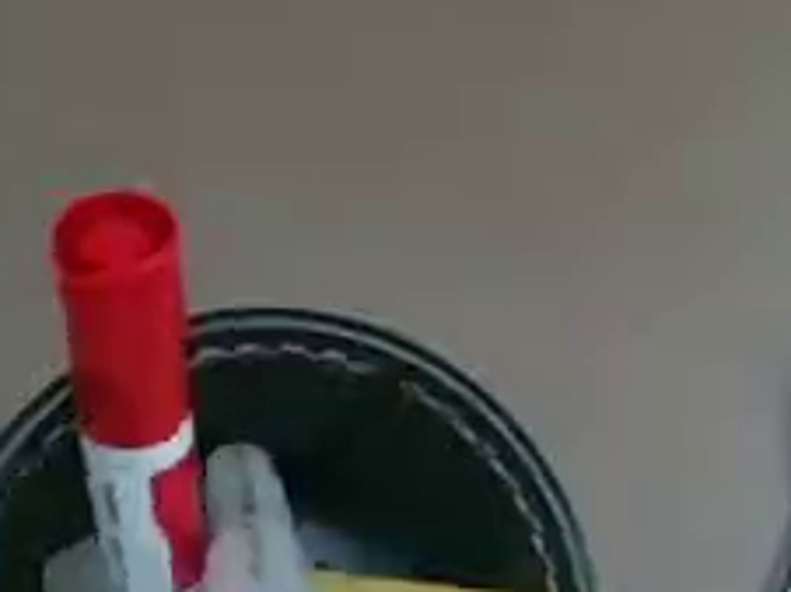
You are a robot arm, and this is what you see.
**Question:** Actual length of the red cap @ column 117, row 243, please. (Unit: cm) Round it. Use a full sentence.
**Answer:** From one end to the other, the red cap @ column 117, row 243 is roughly 3 cm.

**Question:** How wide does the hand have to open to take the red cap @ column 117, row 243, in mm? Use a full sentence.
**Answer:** The real width of the red cap @ column 117, row 243 is roughly 13 mm.

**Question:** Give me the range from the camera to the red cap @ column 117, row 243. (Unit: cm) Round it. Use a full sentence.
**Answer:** From the viewpoint of this photo, the red cap @ column 117, row 243 is 15 cm away.

